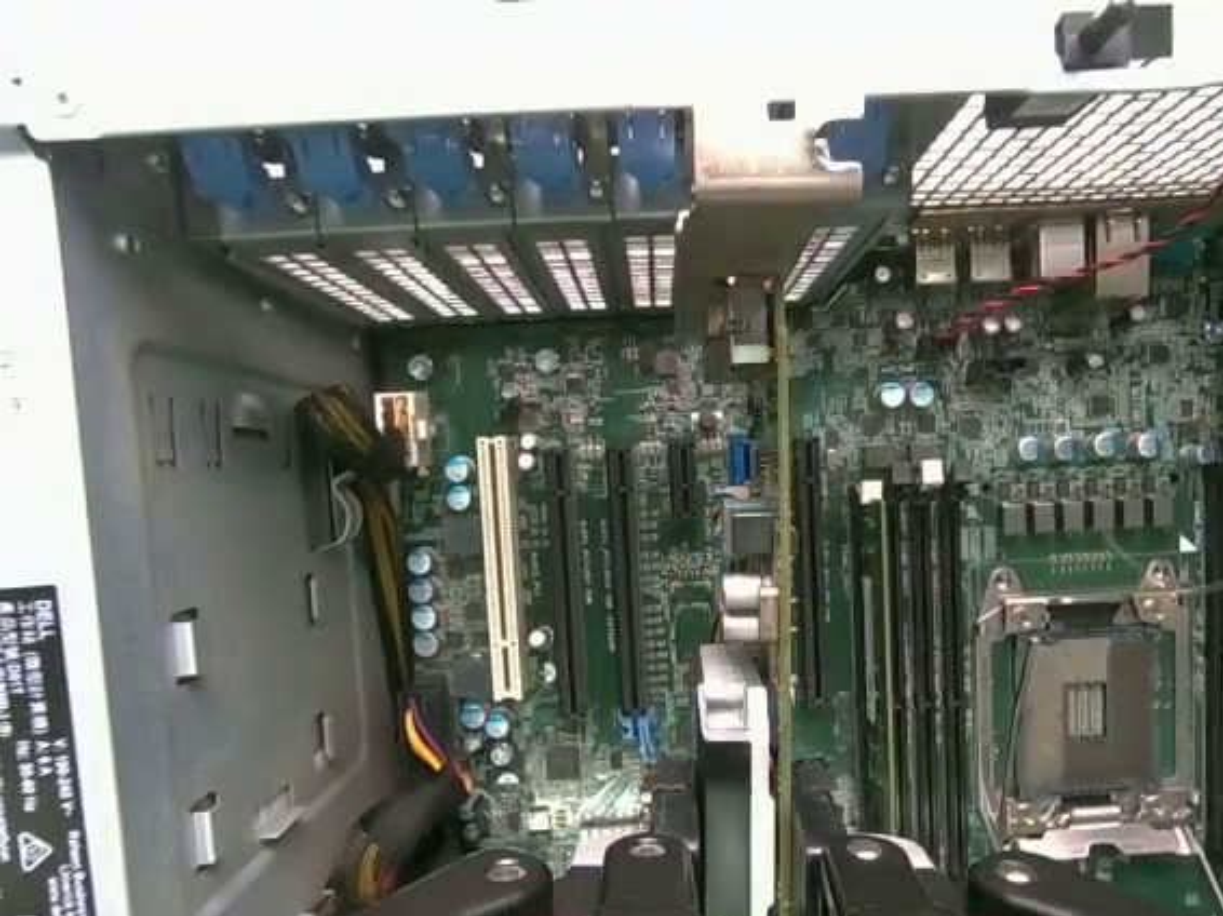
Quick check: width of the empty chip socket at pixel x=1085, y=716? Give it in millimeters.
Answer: 79 mm
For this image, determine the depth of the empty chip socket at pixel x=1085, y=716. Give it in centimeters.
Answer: 29.6 cm
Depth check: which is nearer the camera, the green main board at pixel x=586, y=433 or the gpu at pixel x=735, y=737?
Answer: the gpu
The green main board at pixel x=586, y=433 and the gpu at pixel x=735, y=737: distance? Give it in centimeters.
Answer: 17.2 cm
